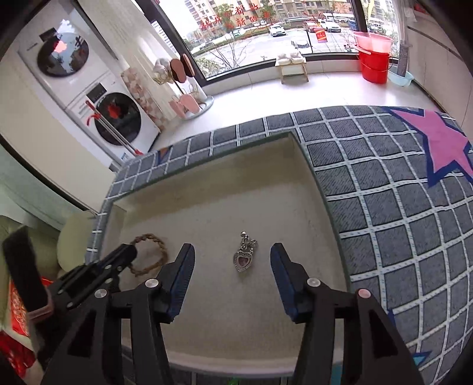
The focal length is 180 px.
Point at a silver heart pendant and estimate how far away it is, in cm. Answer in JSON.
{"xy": [242, 259], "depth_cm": 15.9}
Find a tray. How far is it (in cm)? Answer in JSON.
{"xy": [232, 326], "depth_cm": 13.2}
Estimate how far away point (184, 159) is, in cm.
28.2
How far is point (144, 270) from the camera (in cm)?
18.9
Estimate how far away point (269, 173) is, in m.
0.196
